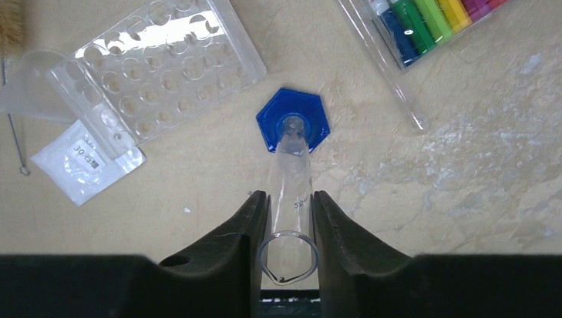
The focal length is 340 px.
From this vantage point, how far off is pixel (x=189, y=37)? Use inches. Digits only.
9.8
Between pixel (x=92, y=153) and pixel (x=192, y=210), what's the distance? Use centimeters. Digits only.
9.9
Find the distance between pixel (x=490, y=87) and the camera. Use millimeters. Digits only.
237
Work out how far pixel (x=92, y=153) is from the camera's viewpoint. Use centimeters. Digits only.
29.6
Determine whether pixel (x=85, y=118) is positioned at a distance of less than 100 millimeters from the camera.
No.
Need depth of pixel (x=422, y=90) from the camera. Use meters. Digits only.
0.243
